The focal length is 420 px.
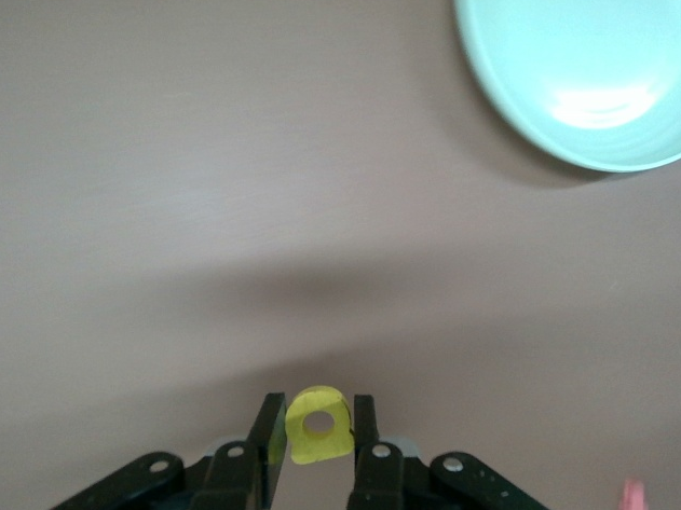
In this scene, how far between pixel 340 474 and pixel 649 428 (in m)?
0.218

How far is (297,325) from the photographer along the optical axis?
0.243 metres

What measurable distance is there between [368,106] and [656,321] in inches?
9.62

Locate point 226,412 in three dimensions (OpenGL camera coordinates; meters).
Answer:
(-0.065, -0.090, -0.238)

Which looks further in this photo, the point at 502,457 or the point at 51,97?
the point at 502,457

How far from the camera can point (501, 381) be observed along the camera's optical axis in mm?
265

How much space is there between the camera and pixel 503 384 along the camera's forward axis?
0.871 ft

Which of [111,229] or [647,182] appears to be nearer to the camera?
[111,229]

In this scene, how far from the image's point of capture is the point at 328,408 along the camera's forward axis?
5.82 inches

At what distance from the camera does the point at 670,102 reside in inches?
10.54

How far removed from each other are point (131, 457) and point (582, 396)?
28.3cm

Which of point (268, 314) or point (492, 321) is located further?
point (492, 321)

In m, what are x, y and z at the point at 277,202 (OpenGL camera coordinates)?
(-0.036, 0.030, -0.239)

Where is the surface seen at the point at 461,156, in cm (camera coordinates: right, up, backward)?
(7.4, 6.0, -25.6)

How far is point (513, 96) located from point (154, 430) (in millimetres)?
283

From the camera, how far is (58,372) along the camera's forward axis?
223 mm

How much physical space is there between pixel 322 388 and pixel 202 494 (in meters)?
0.067

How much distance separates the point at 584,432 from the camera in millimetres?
277

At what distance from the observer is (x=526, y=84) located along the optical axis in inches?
9.99

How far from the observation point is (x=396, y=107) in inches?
9.76

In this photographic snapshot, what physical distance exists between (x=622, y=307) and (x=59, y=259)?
0.346 meters
